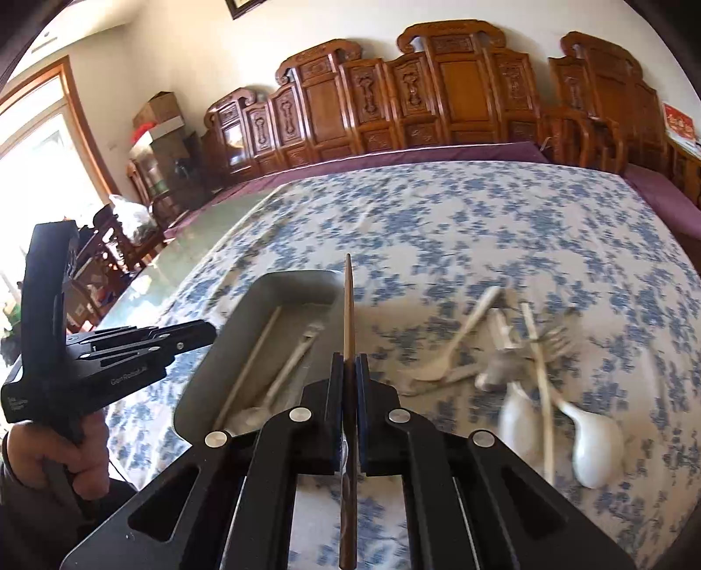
Query: quick check: the tray at pixel <210, 373> or the surface at <403, 144> closer to cam? Tell me briefly.
Result: The tray at pixel <210, 373> is closest.
Query: How far does the surface at <523, 298> lie from the point of view of this shot? Tell me briefly.
Result: The camera is 0.244 m from the surface at <523, 298>.
Query: how far is it the surface at <403, 144> to the surface at <177, 115>
Tell me briefly.
Result: I get 1.773 m.
Query: Checking: how far is the surface at <528, 394> from my camera right now? Tell me briefly.
Result: 0.176 m, roughly.
Query: distance from camera to the surface at <177, 115>? Tell me briefly.
Result: I'd estimate 1.433 m.
Query: Depth reading at the surface at <259, 383>? Tell me briefly.
Result: It's roughly 0.263 m from the lens.
Query: How much distance separates the camera from the surface at <385, 176>? Tell me briefly.
Result: That's 0.581 m.
